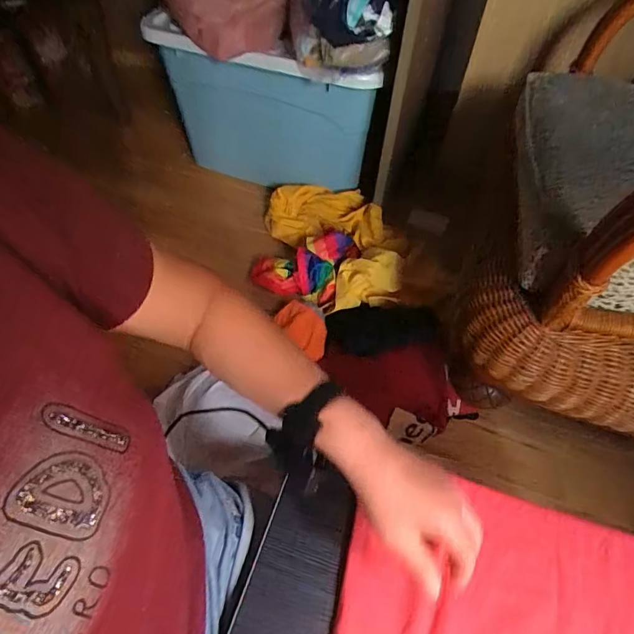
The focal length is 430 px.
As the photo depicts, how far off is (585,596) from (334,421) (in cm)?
30.2

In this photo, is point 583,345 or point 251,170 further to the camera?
point 251,170

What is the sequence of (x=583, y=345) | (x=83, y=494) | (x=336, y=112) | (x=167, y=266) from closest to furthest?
(x=83, y=494)
(x=167, y=266)
(x=583, y=345)
(x=336, y=112)

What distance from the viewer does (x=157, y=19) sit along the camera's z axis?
3.859ft

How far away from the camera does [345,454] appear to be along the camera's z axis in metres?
0.380

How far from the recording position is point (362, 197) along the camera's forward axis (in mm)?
1167

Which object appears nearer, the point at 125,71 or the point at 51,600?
the point at 51,600

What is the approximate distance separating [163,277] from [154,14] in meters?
1.137

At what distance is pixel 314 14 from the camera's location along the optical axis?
95.4 centimetres

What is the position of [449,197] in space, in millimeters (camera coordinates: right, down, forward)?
(353, -318, 1159)

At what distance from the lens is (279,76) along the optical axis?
105.7 centimetres

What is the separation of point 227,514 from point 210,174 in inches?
47.12

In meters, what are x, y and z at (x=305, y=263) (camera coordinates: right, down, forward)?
(-0.027, -0.128, 1.031)

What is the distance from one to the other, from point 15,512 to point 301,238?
99.8 cm

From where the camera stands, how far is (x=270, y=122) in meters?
1.221

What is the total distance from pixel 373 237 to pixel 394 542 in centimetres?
82.2

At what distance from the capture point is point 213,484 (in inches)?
19.62

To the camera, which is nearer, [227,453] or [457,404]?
[227,453]

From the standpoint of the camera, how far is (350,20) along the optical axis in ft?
3.010

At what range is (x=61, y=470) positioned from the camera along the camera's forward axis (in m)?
0.219

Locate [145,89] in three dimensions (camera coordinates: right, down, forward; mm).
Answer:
(-547, -723, 1384)

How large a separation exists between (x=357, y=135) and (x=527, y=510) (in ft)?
2.998

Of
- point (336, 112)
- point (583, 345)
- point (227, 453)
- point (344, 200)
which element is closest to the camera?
point (583, 345)
